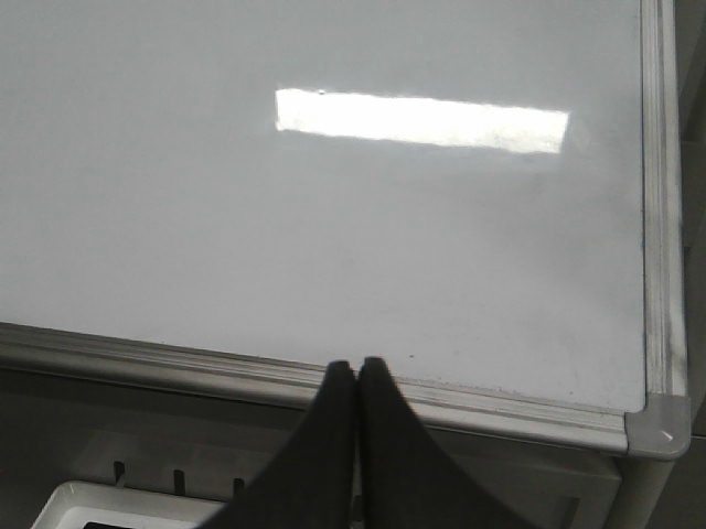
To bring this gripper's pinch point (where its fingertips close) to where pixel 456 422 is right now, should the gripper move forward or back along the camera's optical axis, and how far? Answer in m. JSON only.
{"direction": "forward", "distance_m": 0.148}

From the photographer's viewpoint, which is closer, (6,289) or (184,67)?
(6,289)

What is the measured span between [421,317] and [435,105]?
123 millimetres

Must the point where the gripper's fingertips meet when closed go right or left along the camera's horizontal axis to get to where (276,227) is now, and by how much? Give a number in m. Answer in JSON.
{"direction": "left", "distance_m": 0.045}

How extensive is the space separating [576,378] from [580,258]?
0.063 m

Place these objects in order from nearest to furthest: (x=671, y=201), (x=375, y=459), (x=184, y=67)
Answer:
(x=375, y=459)
(x=671, y=201)
(x=184, y=67)

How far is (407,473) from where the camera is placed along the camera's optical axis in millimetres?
72

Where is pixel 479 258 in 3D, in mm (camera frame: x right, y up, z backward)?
(65, -3, -289)

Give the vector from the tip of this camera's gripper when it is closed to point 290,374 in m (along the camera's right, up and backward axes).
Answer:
(-0.034, -0.029, -0.156)

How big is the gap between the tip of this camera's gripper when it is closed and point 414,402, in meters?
0.160

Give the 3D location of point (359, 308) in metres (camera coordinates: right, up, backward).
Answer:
(0.001, -0.029, -0.283)

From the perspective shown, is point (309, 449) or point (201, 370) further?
point (201, 370)

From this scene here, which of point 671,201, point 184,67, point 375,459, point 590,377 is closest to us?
point 375,459

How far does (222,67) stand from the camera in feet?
1.040

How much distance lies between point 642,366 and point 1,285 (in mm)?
332

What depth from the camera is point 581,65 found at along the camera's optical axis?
317mm

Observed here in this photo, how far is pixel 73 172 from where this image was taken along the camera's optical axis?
30.1cm

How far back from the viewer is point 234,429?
30.5 centimetres

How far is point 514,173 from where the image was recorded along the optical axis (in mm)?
301

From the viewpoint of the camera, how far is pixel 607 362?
10.81 inches

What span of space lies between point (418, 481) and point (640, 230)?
26.7 centimetres

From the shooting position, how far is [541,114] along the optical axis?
0.310m

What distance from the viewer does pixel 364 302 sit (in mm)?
283

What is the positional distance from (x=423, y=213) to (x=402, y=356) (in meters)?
0.078

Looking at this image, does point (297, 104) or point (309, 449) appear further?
point (297, 104)

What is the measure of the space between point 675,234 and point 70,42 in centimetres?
35.8

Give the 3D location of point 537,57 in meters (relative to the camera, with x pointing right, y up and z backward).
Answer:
(0.106, 0.114, -0.319)
